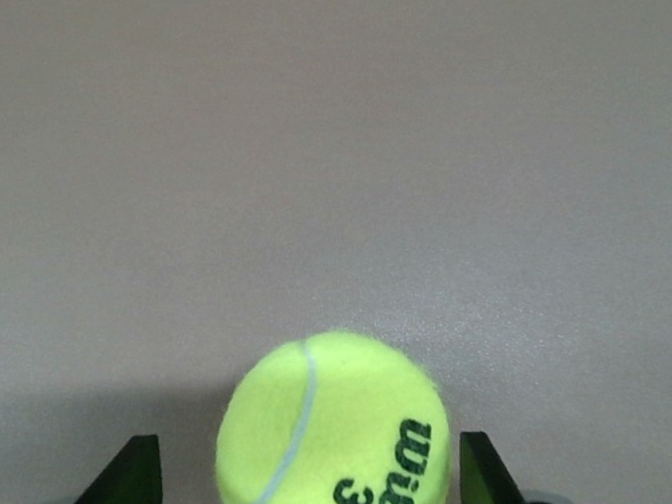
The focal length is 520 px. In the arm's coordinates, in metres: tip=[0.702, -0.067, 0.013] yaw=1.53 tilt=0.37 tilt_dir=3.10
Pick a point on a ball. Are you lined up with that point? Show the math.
Ball: pixel (335, 455)
Spot straight below the gripper: (310, 444)
Gap right in the image ≈ 0.009 m
Gap up in the image ≈ 0.001 m
Image right, in the arm's axes = (cos(yaw), sin(yaw)) = (cos(1.53), sin(1.53)) = (0.041, 0.999)
Image up, in the arm's axes = (-sin(yaw), cos(yaw)) = (-0.999, 0.041)
Move = gap right × image right + gap up × image up = 0.009 × (0.041, 0.999) + 0.001 × (-0.999, 0.041) = (-0.001, 0.009) m
Target = tip + move = (0.702, -0.067) + (-0.001, 0.009) = (0.701, -0.058) m
Distance to move = √((-0.001)² + 0.009²) = 0.009 m
Lined up (within 0.02 m)? 0.009 < 0.02, so yes
